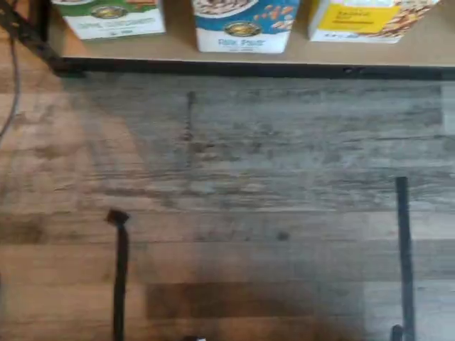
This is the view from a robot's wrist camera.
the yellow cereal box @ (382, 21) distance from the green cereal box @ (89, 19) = 38.5 cm
